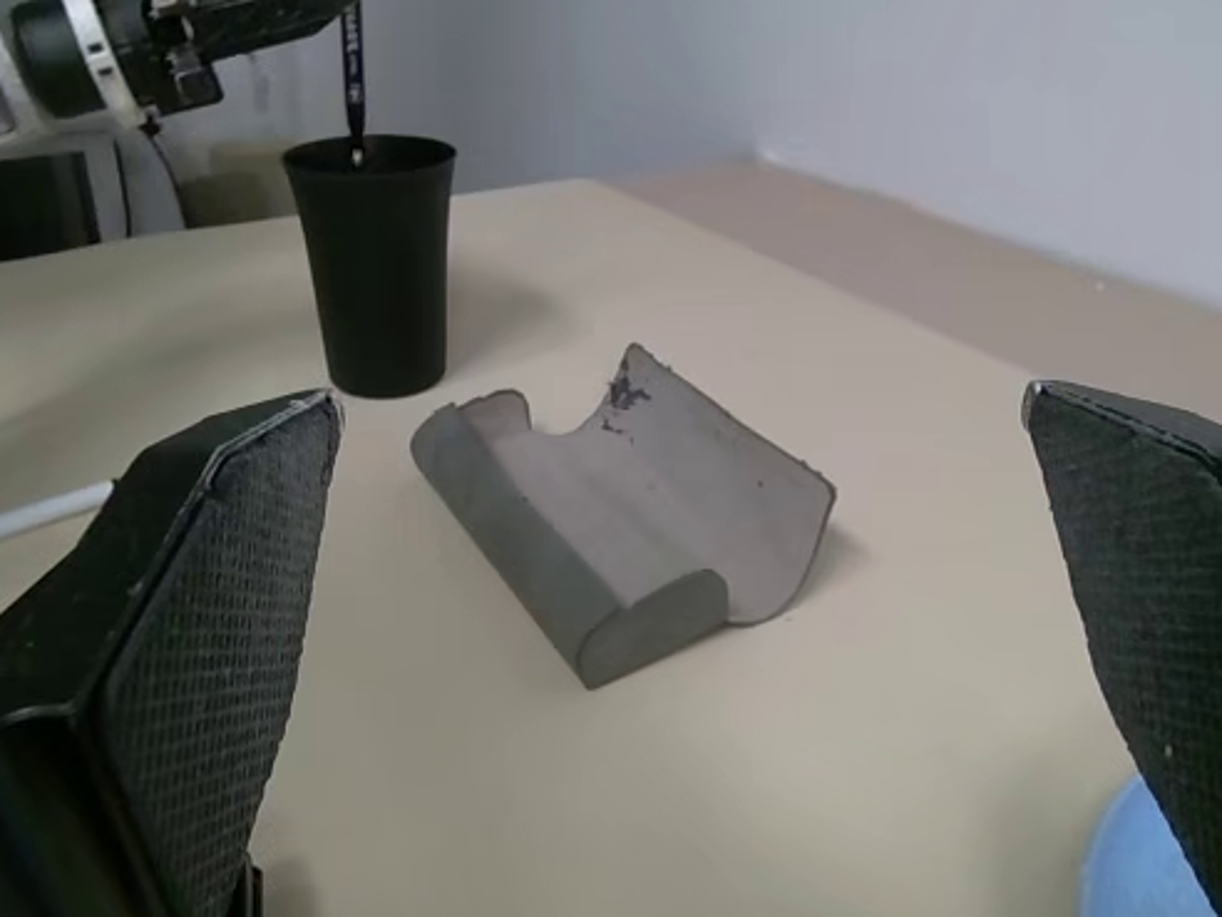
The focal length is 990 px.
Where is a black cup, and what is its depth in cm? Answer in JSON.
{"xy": [381, 329], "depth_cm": 46.7}
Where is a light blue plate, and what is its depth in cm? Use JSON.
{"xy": [1126, 913], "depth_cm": 22.3}
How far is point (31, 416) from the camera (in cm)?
45.6
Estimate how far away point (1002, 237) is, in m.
0.735
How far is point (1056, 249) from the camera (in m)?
0.707
